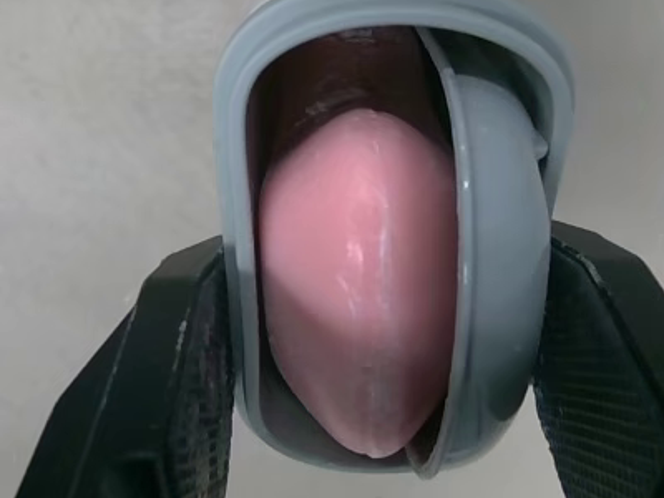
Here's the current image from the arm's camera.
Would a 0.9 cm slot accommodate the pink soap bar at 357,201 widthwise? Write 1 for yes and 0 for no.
0
